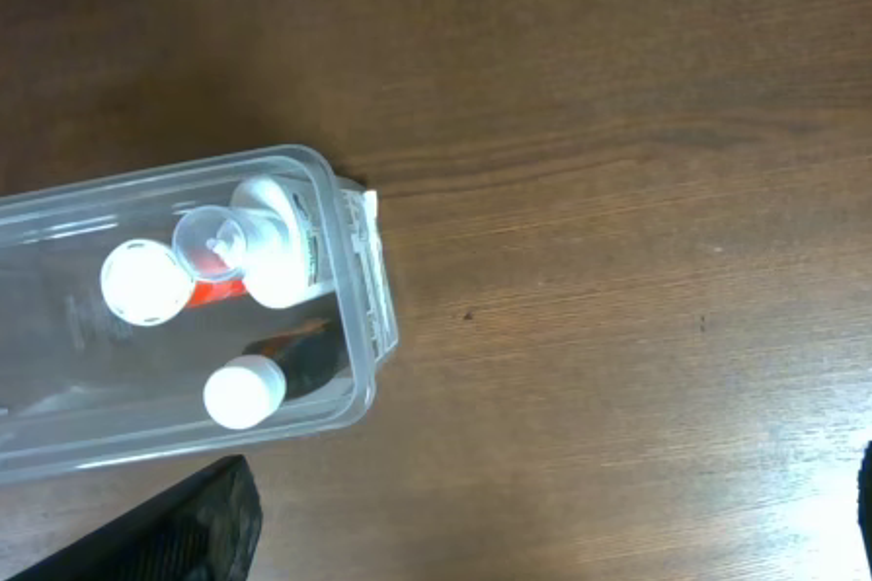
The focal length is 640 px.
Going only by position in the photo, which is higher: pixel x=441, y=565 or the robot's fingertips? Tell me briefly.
In the photo, the robot's fingertips appear higher than pixel x=441, y=565.
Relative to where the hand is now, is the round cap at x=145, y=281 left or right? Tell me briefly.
Left.
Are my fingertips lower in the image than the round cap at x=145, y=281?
Yes.
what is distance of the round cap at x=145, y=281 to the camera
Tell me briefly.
About 25cm from the camera.
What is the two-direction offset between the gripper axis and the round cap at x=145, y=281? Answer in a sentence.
Shift 15cm to the left and 4cm down.
